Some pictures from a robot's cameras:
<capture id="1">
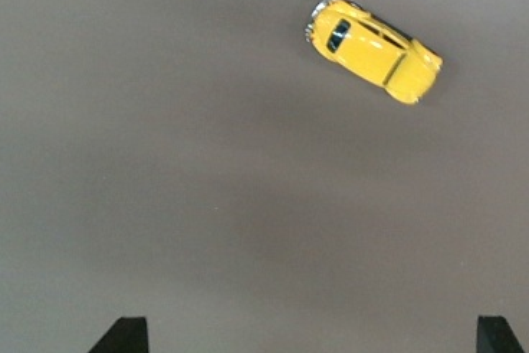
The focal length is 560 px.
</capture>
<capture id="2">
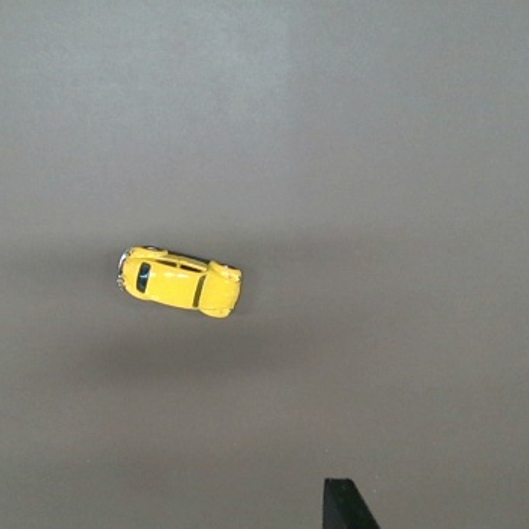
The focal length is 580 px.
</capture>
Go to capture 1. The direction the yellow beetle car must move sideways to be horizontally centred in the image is left.
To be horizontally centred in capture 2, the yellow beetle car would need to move right.
